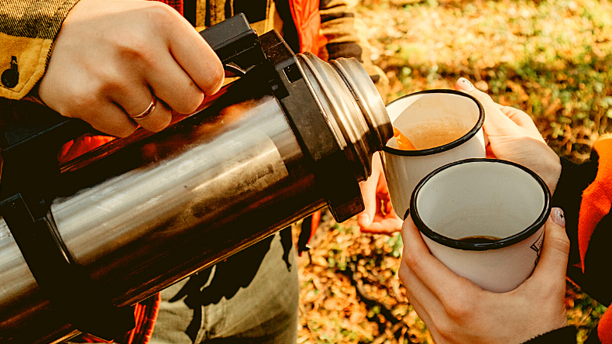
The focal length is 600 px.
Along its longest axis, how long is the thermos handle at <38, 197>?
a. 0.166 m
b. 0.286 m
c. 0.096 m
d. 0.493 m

a

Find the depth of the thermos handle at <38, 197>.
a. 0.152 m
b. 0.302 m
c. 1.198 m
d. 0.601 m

b

